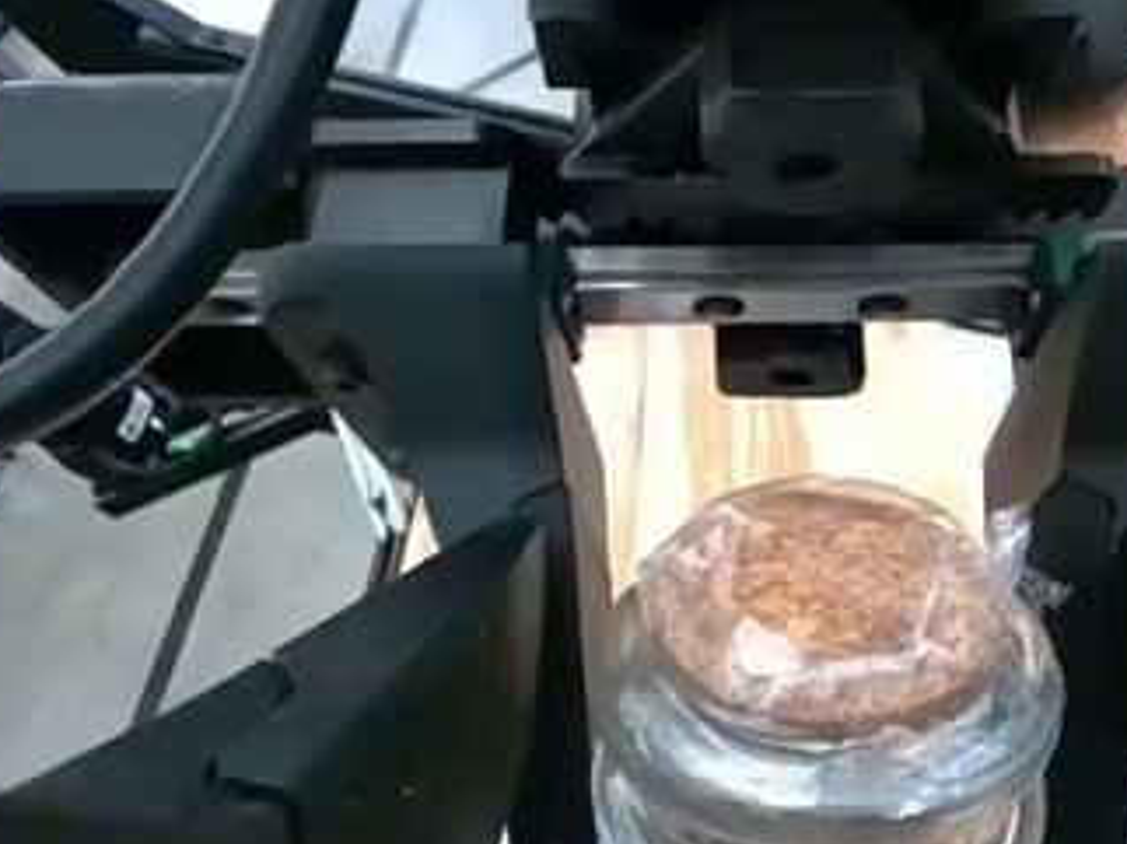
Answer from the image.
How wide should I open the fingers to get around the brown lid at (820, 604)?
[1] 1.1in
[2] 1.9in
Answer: 1
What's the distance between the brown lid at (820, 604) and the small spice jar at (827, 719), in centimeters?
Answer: 1.1cm
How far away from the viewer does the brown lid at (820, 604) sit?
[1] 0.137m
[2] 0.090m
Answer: 2
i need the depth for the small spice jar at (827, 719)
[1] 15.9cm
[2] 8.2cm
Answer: 2
